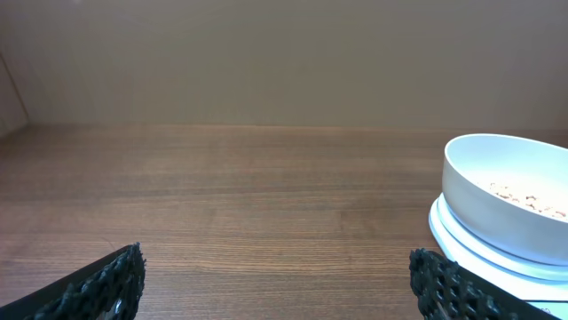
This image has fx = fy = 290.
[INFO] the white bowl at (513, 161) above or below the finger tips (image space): above
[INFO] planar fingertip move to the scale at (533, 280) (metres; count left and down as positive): [-0.226, +0.138]
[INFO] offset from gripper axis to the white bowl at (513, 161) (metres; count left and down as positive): [-0.278, +0.081]
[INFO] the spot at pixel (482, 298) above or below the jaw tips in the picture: below
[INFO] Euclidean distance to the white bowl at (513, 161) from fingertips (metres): 0.376
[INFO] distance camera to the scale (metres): 0.258
